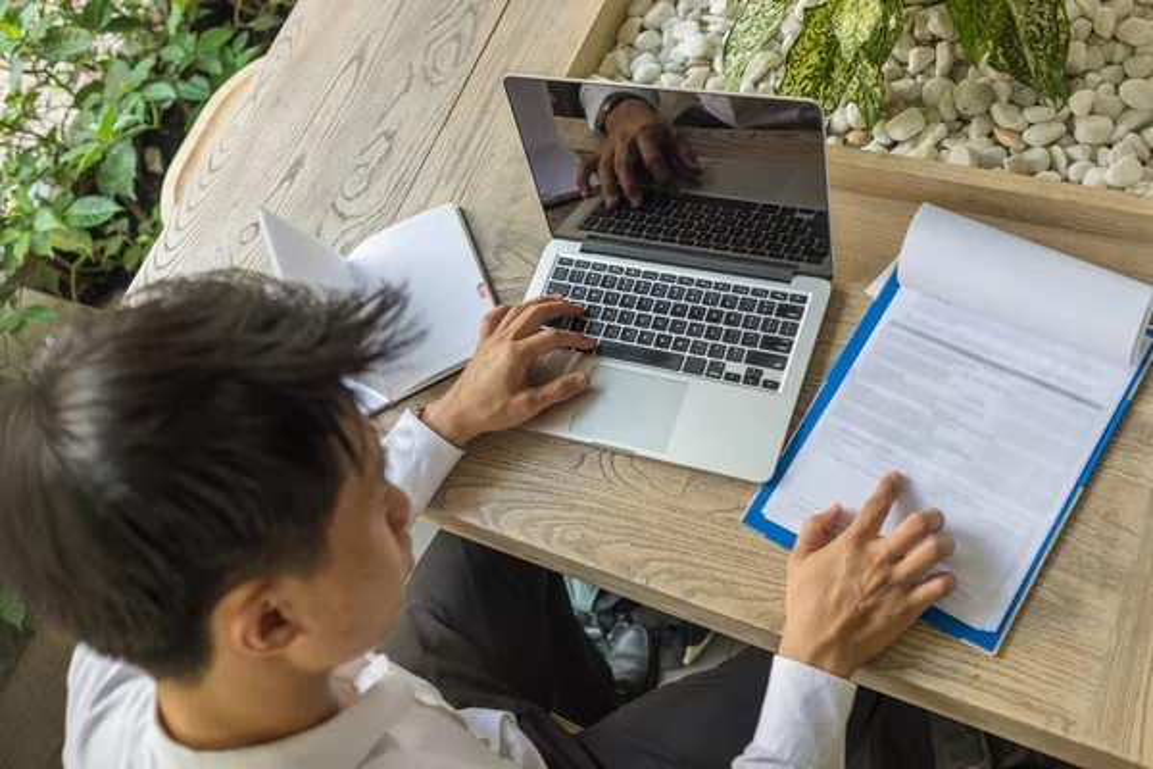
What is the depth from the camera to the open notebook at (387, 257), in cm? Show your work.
Edge pixels: (275, 275), (487, 275)
Physical size across the line of sight ~ 20.5 cm
Size in pixels = 487 - 275 = 212 px
Focal length ~ 1050 px
Distance from the camera = focal length * physical size / size in pixels = 1050 * 20.5 / 212 = 101.5 cm
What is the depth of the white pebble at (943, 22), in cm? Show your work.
Edge pixels: (936, 5), (952, 40)
Physical size across the line of sight ~ 3.7 cm
Size in pixels = sqrt((952 - 936)**2 + (40 - 5)**2) = 38 px
Distance from the camera = focal length * physical size / size in pixels = 1050 * 3.7 / 38 = 102.2 cm
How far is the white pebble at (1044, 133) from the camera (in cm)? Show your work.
Edge pixels: (1021, 137), (1067, 130)
Physical size across the line of sight ~ 4.1 cm
Size in pixels = sqrt((1067 - 1021)**2 + (137 - 130)**2) = 47 px
Distance from the camera = focal length * physical size / size in pixels = 1050 * 4.1 / 47 = 91.6 cm
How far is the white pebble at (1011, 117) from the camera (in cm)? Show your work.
Edge pixels: (989, 111), (1027, 123)
Physical size across the line of sight ~ 3.6 cm
Size in pixels = sqrt((1027 - 989)**2 + (123 - 111)**2) = 40 px
Distance from the camera = focal length * physical size / size in pixels = 1050 * 3.6 / 40 = 94.5 cm
